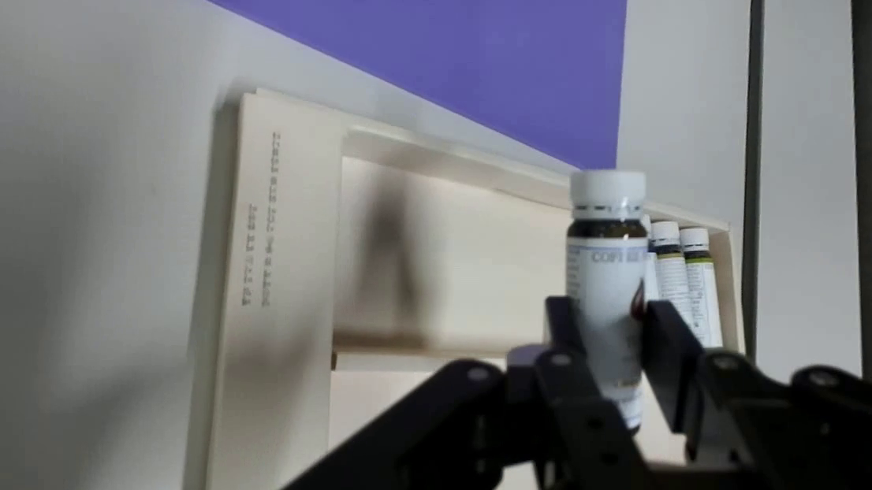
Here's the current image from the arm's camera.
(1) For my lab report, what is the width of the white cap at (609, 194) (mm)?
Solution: 14 mm.
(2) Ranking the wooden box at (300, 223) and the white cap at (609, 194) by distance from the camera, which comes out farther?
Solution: The wooden box.
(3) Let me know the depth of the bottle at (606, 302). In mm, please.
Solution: 161 mm.
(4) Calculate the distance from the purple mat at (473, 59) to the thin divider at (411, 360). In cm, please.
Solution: 16.5 cm.
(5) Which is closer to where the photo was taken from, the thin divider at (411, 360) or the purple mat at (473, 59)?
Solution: The thin divider.
